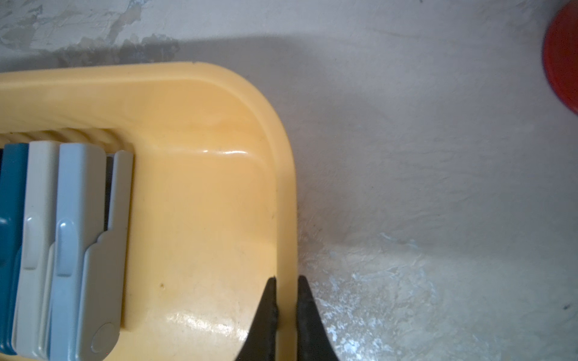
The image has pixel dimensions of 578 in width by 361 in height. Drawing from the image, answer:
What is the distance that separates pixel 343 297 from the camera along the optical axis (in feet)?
0.469

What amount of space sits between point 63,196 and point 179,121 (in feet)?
0.282

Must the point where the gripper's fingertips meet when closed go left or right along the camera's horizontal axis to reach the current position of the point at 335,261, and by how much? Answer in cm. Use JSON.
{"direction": "right", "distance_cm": 3.5}

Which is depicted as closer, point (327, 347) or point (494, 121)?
point (327, 347)

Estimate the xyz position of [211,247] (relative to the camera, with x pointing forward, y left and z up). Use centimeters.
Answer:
(15.3, 5.6, -4.8)

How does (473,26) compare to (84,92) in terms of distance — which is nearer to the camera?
(84,92)

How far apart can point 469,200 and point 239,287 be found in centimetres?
16.8

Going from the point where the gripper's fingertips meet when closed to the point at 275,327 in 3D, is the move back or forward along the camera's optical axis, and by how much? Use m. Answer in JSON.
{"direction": "back", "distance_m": 0.022}

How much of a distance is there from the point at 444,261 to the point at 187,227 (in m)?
0.183

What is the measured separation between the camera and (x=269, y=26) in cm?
16.5

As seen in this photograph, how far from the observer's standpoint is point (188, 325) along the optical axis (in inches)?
5.96

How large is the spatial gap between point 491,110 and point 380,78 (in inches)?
2.95

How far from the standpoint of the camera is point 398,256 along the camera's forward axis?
0.457ft

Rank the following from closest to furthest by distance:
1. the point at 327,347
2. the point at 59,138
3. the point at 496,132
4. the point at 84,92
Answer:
the point at 327,347 → the point at 84,92 → the point at 496,132 → the point at 59,138

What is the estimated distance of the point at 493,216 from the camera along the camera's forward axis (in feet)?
0.434

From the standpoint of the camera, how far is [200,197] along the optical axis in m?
0.156

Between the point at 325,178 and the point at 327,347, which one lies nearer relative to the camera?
the point at 327,347

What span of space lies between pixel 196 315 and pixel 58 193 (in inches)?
4.69

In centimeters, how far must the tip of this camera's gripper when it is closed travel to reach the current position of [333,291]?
6.4

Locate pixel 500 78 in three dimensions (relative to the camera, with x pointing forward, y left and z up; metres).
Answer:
(0.137, -0.146, 0.064)

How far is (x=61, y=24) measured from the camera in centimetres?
20.0

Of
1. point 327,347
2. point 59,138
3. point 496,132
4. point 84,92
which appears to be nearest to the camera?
point 327,347

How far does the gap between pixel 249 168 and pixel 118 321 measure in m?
0.147

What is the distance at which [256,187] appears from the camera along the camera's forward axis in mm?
150

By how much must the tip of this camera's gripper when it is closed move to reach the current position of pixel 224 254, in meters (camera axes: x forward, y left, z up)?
(0.056, 0.047, -0.002)

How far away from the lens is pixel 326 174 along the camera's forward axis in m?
0.150

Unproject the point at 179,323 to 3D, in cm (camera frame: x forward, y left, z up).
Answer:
(15.2, 8.0, -10.2)
